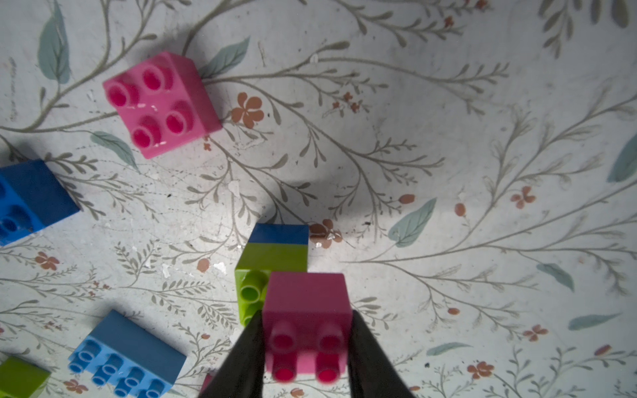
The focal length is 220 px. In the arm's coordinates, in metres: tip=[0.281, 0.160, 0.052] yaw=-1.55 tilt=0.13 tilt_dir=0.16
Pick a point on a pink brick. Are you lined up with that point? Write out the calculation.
Pink brick: pixel (306, 296)
Where the gripper would land: (310, 322)
Gap right in the picture ≈ -0.001 m
Gap up in the picture ≈ 0.018 m
Picture right, in the arm's axes = (cos(yaw), sin(yaw)) = (cos(-1.55), sin(-1.55)) = (0.021, -1.000)
Picture up, in the arm's axes = (-sin(yaw), cos(yaw)) = (1.000, 0.021)
Move = gap right * picture right + gap up * picture up = -0.001 * (0.021, -1.000) + 0.018 * (1.000, 0.021) = (0.018, 0.001) m
New position = tip + move = (0.281, 0.160) + (0.018, 0.001) = (0.299, 0.161) m
Distance to move = sqrt(0.018^2 + 0.001^2) = 0.018 m
Lined up (within 0.02 m)? 0.018 < 0.02, so yes
